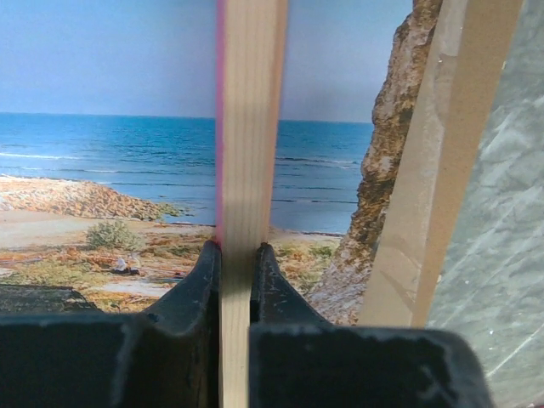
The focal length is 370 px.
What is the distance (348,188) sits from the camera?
15.7 cm

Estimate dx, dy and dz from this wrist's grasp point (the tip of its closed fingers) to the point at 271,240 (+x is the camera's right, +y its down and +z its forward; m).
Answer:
(0.011, -0.003, 0.012)

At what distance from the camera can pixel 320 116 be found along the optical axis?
0.14 m

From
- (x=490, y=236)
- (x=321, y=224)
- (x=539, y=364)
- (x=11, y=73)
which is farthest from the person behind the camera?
(x=539, y=364)

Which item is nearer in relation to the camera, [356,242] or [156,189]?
[156,189]

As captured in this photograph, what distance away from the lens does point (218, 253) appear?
134 mm

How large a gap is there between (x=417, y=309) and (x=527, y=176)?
8.8 cm

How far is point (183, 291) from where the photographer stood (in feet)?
0.30

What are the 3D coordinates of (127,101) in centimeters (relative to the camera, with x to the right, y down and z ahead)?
(-4.9, -3.5, 12.2)

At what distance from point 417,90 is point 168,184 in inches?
4.03

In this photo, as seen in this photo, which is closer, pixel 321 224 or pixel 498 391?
pixel 321 224

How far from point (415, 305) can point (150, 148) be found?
0.16m

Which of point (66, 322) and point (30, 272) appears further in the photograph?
point (30, 272)

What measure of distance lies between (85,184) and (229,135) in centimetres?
5.7

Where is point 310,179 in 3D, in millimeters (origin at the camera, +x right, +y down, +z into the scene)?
(16, -10, 151)

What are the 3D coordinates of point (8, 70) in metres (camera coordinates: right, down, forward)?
(-0.082, -0.041, 0.110)

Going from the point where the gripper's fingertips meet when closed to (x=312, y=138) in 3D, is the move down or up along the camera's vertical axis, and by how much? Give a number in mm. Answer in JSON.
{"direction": "up", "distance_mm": 44}

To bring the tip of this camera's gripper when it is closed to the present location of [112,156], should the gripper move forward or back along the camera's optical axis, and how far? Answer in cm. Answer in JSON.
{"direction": "back", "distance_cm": 1.9}

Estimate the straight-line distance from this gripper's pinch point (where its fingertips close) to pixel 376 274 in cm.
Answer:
7.4

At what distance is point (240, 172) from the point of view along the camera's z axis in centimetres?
13.2

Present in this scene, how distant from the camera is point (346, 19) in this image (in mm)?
125

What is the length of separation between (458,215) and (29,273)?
0.20 metres

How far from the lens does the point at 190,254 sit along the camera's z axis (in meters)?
0.16

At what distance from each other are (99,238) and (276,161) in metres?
0.08

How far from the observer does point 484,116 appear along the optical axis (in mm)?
157

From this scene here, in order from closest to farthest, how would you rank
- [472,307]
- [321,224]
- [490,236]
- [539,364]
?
1. [321,224]
2. [490,236]
3. [472,307]
4. [539,364]

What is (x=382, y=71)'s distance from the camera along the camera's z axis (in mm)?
137
